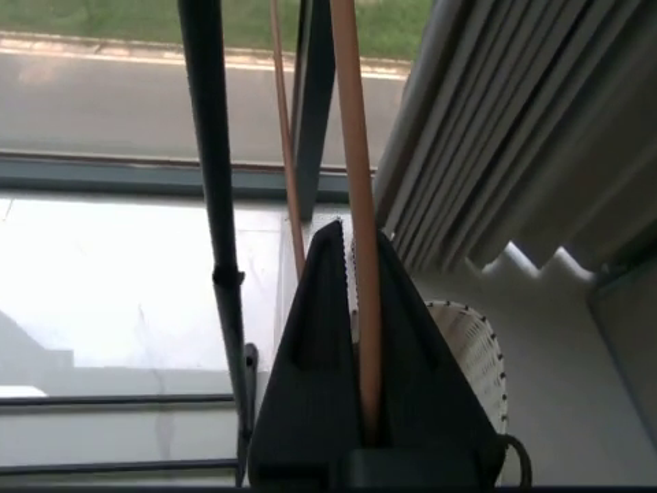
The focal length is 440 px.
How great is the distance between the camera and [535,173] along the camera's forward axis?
1022 mm

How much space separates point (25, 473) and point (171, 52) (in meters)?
0.964

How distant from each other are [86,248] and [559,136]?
118.4 cm

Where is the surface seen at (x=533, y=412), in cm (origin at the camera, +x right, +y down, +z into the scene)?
(53.2, 43.3, 115.9)

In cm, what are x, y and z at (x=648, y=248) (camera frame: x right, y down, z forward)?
(87.2, 0.6, 122.6)

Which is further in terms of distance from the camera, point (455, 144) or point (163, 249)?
point (163, 249)

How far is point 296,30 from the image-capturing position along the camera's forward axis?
3.204 ft

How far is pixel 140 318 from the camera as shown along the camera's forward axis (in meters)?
1.095

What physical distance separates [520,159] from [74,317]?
1.117m

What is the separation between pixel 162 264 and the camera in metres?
1.175

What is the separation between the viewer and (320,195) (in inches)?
51.83

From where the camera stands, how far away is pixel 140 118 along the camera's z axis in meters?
1.144

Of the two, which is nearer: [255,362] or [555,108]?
[555,108]

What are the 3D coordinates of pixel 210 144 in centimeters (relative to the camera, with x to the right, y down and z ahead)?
(-7.7, -6.6, 28.3)

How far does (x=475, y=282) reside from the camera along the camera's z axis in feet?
4.356

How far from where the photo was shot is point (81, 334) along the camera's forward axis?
1.048 meters

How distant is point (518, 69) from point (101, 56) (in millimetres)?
887

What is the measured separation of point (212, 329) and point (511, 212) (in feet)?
2.667

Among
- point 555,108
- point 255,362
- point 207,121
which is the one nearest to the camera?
point 207,121

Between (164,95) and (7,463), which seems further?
(164,95)

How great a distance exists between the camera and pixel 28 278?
3.581ft

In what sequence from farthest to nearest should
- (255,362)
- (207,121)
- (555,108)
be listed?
(255,362) > (555,108) > (207,121)

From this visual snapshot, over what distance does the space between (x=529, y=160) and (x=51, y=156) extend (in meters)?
1.253
